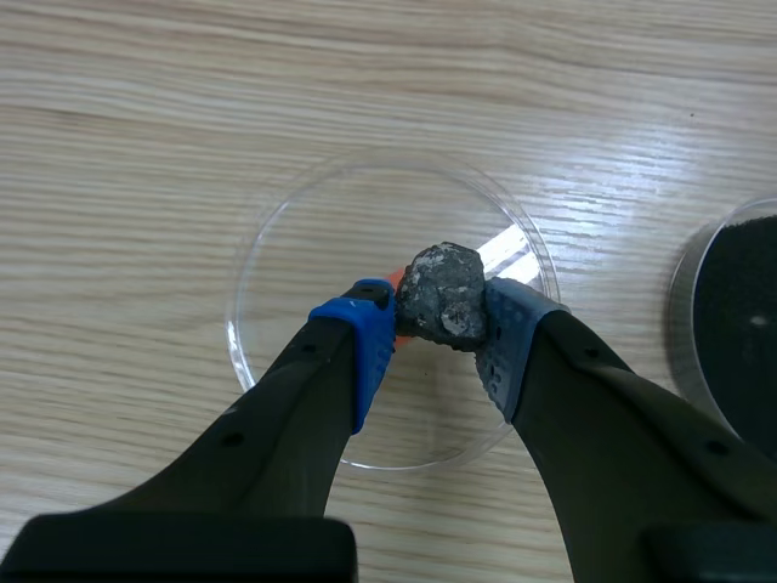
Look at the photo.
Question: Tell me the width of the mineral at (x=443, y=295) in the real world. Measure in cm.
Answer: 2.5 centimeters

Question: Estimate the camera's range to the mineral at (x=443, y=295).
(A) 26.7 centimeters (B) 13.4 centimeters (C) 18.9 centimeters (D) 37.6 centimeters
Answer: (B)

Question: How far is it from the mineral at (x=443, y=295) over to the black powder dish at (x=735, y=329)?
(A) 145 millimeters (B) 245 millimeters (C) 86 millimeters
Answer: (C)

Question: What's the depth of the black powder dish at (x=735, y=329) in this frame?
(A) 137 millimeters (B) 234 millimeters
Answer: (A)

